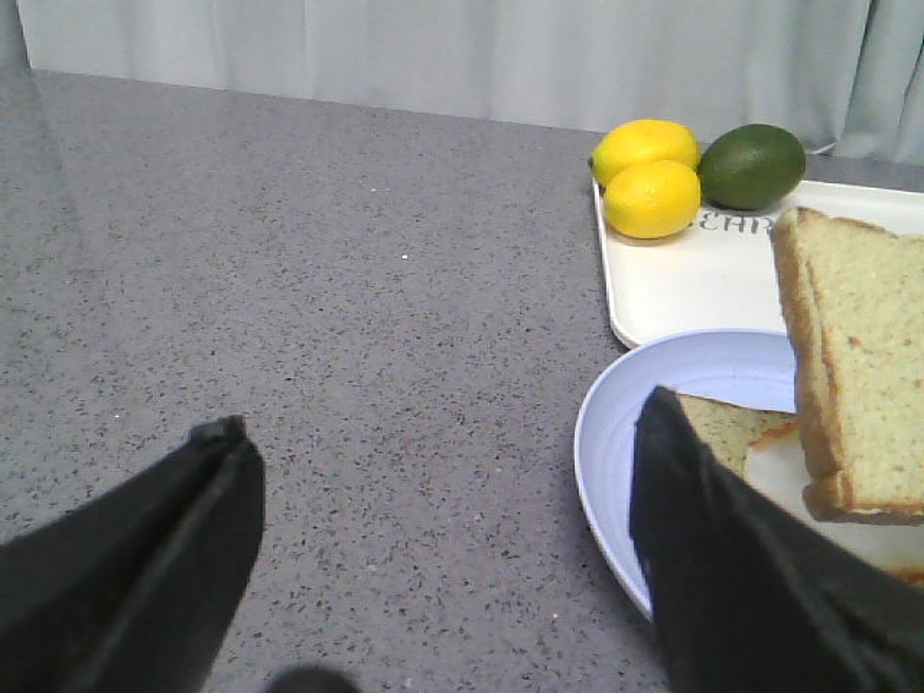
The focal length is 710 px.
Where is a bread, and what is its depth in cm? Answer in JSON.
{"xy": [852, 275], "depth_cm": 21.4}
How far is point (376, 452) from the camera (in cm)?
34.6
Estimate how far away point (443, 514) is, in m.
0.319
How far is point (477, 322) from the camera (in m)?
0.437
